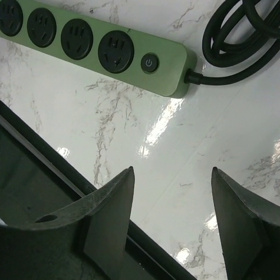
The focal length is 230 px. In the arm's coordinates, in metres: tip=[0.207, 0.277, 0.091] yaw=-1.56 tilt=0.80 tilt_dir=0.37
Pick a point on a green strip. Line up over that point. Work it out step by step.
Green strip: pixel (94, 45)
Going straight down, the gripper lands at: (200, 153)
Gap right in the picture ≈ -0.093 m
Gap up in the picture ≈ 0.102 m
Picture right, in the arm's axes = (cos(yaw), sin(yaw)) = (cos(-1.56), sin(-1.56)) = (0.011, -1.000)
Picture up, in the arm's axes = (-sin(yaw), cos(yaw)) = (1.000, 0.011)
Move = gap right * picture right + gap up * picture up = -0.093 * (0.011, -1.000) + 0.102 * (1.000, 0.011) = (0.101, 0.094) m
Target = tip + move = (0.207, 0.277) + (0.101, 0.094) = (0.308, 0.371) m
Distance to move = sqrt(0.101^2 + 0.094^2) = 0.138 m
Lined up before the move (within 0.02 m)? 0.138 >= 0.02, so no
